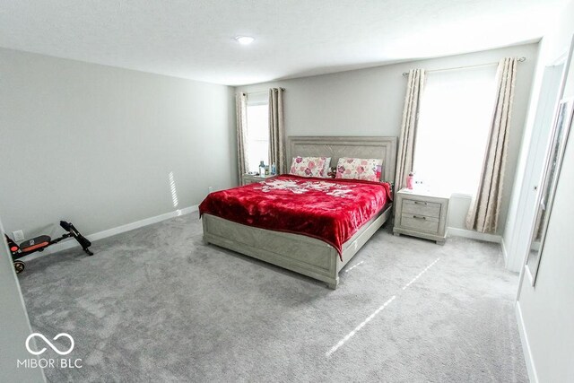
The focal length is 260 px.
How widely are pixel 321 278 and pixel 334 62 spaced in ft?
9.36

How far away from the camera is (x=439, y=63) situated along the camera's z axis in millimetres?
3484

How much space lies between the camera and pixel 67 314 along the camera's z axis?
2.20 m

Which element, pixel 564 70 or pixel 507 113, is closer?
pixel 564 70

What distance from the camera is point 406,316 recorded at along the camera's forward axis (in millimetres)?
2127

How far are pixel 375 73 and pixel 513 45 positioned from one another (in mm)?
1579

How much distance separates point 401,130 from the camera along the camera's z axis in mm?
3787

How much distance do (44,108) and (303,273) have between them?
11.8ft

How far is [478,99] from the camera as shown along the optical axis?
336 cm

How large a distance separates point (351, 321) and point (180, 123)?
4144mm

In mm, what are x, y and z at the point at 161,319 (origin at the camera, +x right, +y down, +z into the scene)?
(-1015, 1041, 2127)

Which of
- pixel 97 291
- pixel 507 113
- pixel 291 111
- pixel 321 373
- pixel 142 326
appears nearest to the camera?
pixel 321 373

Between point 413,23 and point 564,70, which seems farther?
point 413,23

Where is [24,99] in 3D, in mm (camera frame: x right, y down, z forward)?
(-2981, -1050, 2979)

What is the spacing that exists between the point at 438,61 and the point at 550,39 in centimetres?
119

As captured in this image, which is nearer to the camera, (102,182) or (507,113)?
(507,113)

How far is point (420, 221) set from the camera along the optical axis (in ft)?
11.5

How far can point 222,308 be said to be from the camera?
88.7 inches

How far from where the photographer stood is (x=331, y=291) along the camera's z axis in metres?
2.47

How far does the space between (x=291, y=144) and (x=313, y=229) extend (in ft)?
8.87

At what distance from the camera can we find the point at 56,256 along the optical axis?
10.7 ft

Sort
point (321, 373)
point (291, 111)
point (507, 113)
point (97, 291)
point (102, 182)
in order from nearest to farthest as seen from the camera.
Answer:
point (321, 373) < point (97, 291) < point (507, 113) < point (102, 182) < point (291, 111)

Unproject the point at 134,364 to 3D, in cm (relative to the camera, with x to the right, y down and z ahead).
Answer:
(-100, 114, 172)
